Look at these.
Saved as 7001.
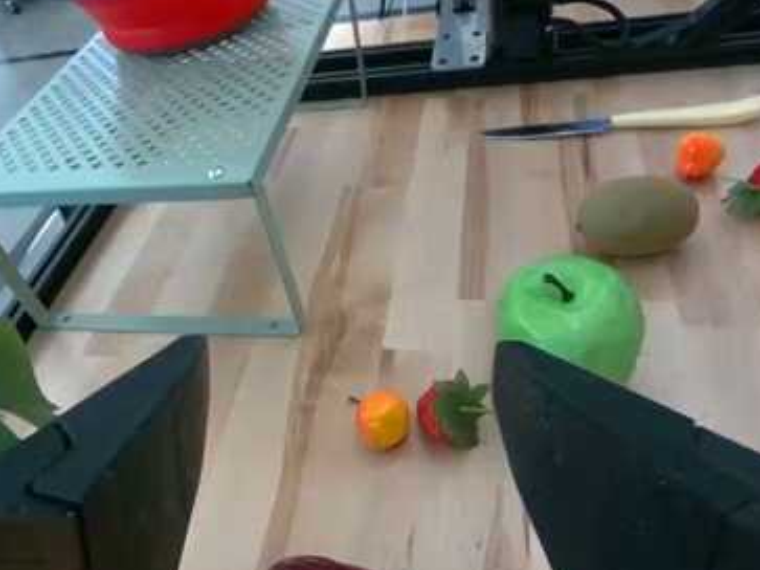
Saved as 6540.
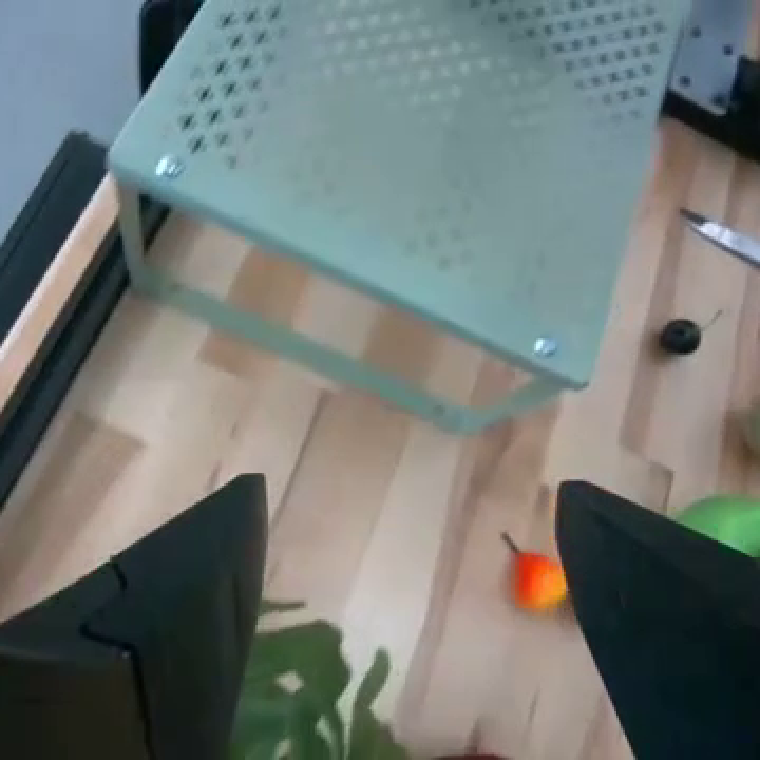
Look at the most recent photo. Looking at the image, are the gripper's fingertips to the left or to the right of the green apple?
left

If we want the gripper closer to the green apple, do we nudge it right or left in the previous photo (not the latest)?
right

